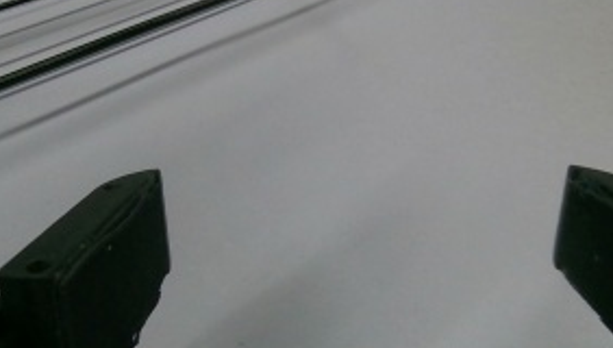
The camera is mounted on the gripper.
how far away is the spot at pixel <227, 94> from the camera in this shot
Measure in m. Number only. 0.199
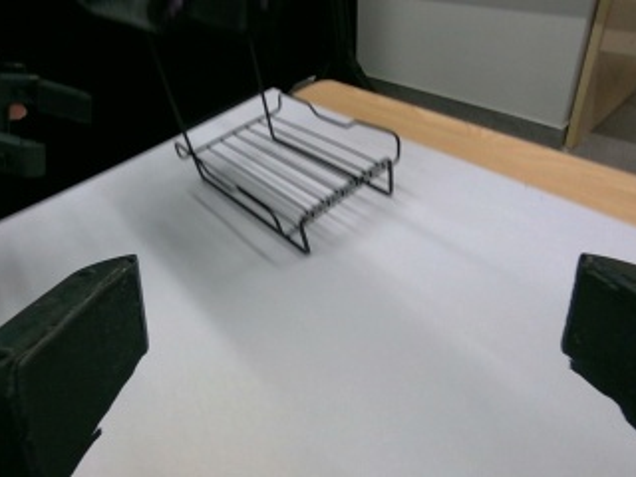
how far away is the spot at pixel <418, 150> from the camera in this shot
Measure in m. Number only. 0.481
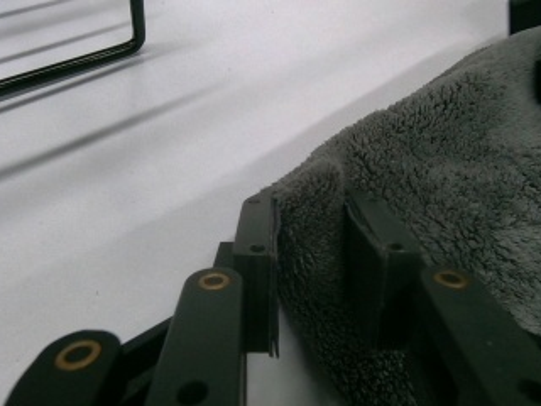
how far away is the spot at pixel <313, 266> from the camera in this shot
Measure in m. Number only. 0.092
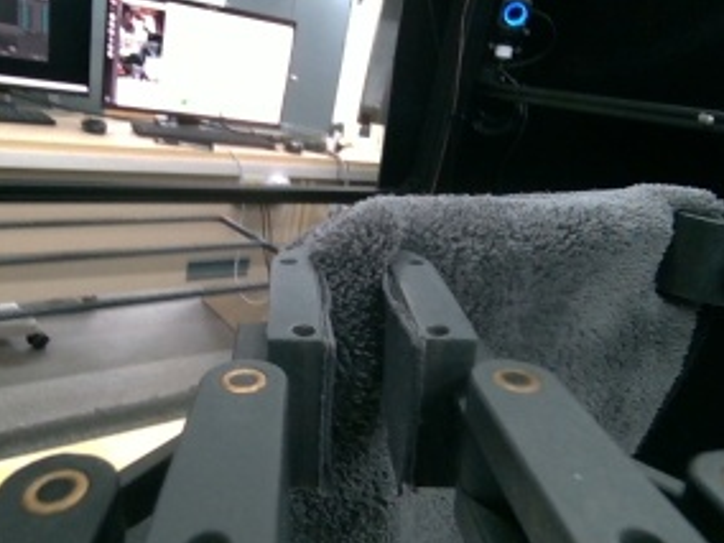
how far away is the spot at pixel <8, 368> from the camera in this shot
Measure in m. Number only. 1.557
